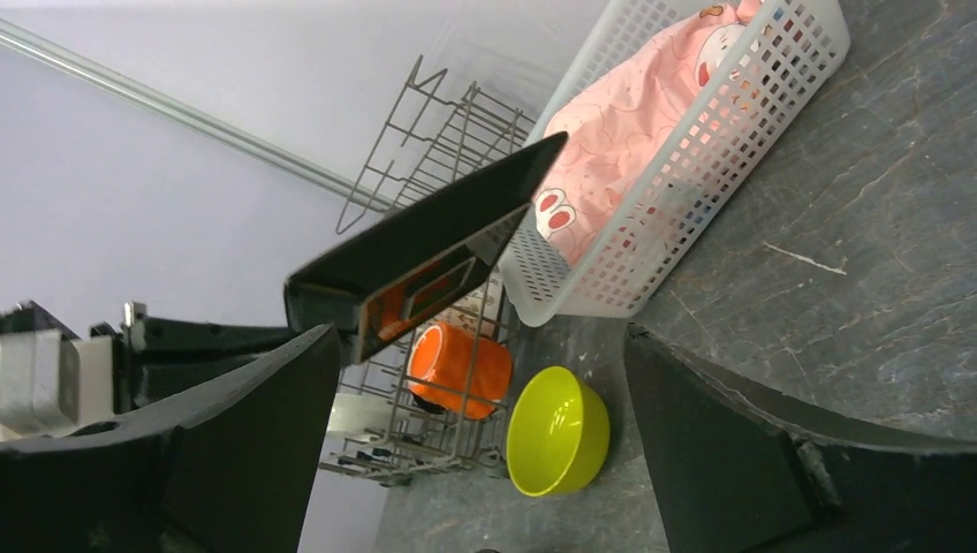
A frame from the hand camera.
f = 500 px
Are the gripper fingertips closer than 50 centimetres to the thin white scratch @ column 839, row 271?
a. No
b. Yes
b
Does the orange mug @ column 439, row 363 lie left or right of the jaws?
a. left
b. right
a
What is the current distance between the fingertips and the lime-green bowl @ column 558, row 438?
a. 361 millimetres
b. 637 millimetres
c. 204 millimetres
a
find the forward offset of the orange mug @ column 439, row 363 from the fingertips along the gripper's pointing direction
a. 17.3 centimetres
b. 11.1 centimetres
a
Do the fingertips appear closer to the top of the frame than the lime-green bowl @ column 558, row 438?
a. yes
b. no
a
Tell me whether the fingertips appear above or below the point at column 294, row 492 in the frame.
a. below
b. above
b
